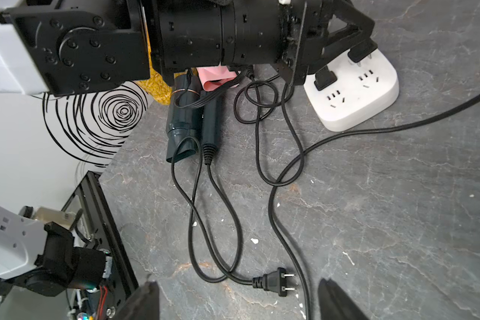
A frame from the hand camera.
From the camera, which is not to the left of the other, the plug at (272, 281) or the white power strip at (364, 89)?
Answer:
the white power strip
Should a gripper that must stay clear of the plug at (272, 281) avoid moving left from the white power strip at (364, 89), as seen by the camera?
Answer:
yes
Printing this photo line by line beginning at the top, would the plug at (272, 281) start printing later than the white power strip at (364, 89)?
Answer:
yes
If this photo were rotated 180 degrees, which would then sit nearer the bottom edge, the plug at (272, 281) or the white power strip at (364, 89)?
Answer:
the white power strip
